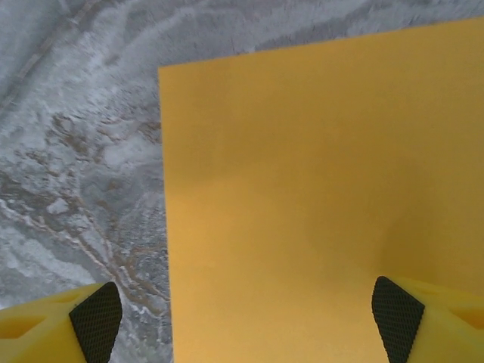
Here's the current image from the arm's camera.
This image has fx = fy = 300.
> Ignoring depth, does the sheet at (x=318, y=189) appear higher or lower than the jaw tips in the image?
In the image, the sheet at (x=318, y=189) appears higher than the jaw tips.
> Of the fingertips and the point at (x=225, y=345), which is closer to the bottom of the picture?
The point at (x=225, y=345) is closer to the bottom edge than the fingertips.
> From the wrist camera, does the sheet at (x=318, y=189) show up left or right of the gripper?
My answer: right.
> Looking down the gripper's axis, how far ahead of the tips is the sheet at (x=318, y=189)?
Still 0.027 m.
